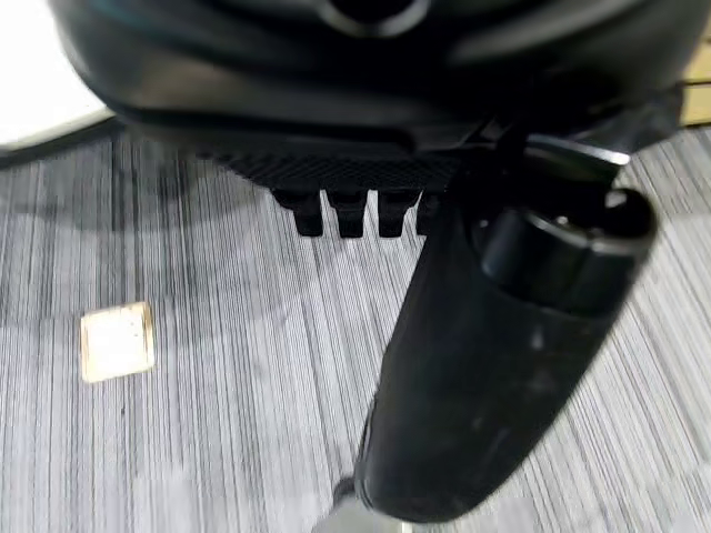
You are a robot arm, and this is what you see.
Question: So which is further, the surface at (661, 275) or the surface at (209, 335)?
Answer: The surface at (661, 275)

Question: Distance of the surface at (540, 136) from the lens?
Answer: 5 cm

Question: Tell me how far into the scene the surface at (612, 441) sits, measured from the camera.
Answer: 64 cm

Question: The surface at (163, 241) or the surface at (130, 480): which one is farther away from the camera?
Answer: The surface at (163, 241)

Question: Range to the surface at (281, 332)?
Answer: 62 cm

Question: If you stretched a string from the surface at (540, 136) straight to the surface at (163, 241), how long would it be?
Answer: 73 cm

